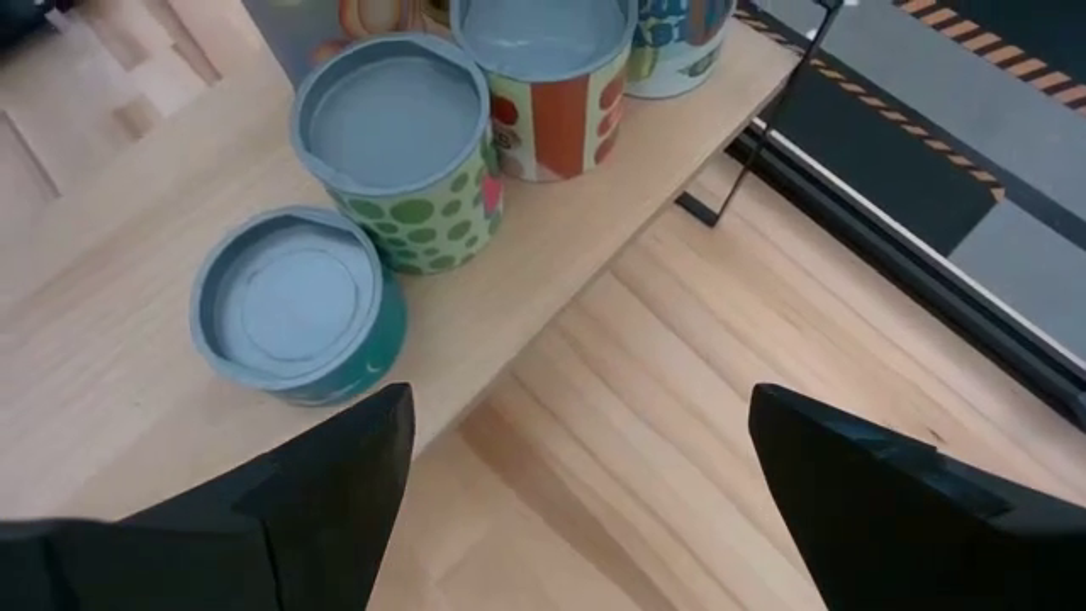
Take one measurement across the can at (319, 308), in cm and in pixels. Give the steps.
Physical size ≈ 6.9 cm
Edges: (202, 267), (402, 338)
Apparent size = √((402 - 202)² + (338 - 267)²) = 212 px
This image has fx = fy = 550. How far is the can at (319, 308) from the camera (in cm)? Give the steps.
Depth = focal length × physical size / apparent size = 550 × 6.9 / 212 = 17.9 cm
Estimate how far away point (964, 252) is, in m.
1.325
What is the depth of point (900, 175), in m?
1.401
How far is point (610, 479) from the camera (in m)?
0.324
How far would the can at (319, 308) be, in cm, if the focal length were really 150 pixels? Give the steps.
Depth = focal length × physical size / apparent size = 150 × 6.9 / 212 = 4.9 cm
